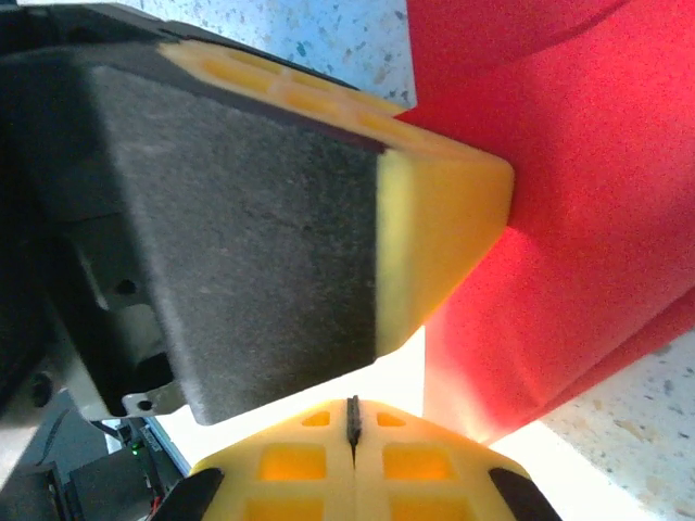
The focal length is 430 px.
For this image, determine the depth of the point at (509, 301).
Approximately 9.1 cm
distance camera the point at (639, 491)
Approximately 7.9 cm
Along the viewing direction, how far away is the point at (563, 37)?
Approximately 7.2 cm
